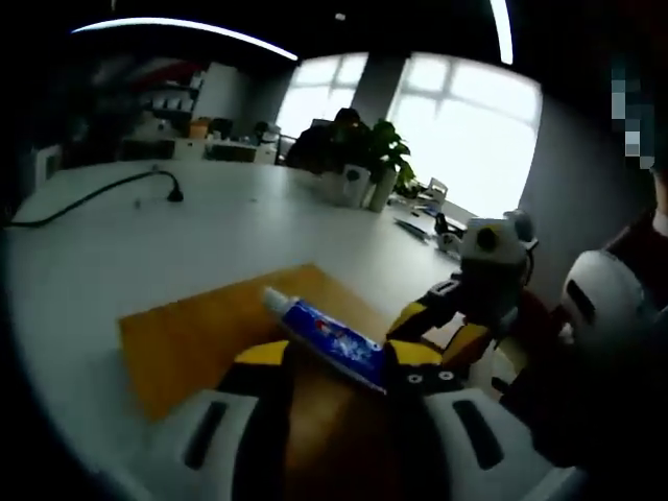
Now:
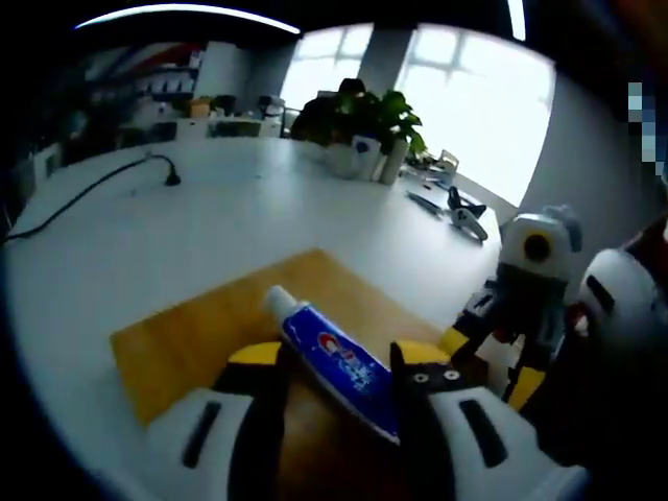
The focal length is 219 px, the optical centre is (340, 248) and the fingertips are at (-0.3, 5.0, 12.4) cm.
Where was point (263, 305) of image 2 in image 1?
[263, 304]
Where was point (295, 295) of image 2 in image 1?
[289, 293]
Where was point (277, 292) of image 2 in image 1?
[273, 291]
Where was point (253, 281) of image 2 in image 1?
[253, 284]
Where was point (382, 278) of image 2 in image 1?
[370, 290]
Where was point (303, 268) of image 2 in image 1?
[298, 277]
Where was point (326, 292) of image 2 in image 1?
[319, 298]
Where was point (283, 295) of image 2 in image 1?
[279, 294]
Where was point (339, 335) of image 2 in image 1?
[332, 323]
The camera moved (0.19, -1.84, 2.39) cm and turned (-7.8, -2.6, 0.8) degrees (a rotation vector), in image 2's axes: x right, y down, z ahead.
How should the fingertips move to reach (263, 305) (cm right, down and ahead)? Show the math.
Same point in image 1: (263, 304)
Lens distortion: small
Corrected for the turn = (263, 304) rotated by (7.8, 2.6, -0.8) degrees = (276, 273)
Disparity in y = 273 − 305 = -32 px
Pixels from centre = 273 − 248 = 25 px
Depth = (focal length × move down − pixels from centre × move ahead) ÷ disparity = (219 × (-1.84) − 25 × 2.39) ÷ (-32) = (-402.96 − 59.75) ÷ (-32) = -462.71 ÷ (-32) = 14.5 cm
Right of the camera ≈ -5.4 cm
Down from the camera ≈ 4.0 cm
From the fingertips = (right, down, depth) − fingertips = (-5.4, 4.0, 14.5) − (-0.3, 5.0, 12.4) = (-5.1, -1.0, 2.1) cm
Between the fingers? no
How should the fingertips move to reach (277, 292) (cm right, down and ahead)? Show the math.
Same point in image 1: (273, 291)
Lens distortion: small
Corrected for the turn = (273, 291) rotated by (7.8, 2.6, -0.8) degrees = (285, 261)
Disparity in y = 261 − 292 = -31 px
Pixels from centre = 261 − 248 = 13 px
Depth = (focal length × move down − pixels from centre × move ahead) ÷ disparity = (219 × (-1.84) − 13 × 2.39) ÷ (-31) = (-402.96 − 31.07) ÷ (-31) = -434.03 ÷ (-31) = 14.0 cm
Right of the camera ≈ -4.2 cm
Down from the camera ≈ 3.0 cm
From the fingertips = (right, down, depth) − fingertips = (-4.2, 3.0, 14.0) − (-0.3, 5.0, 12.4) = (-3.9, -2.0, 1.6) cm
Between the fingers? no
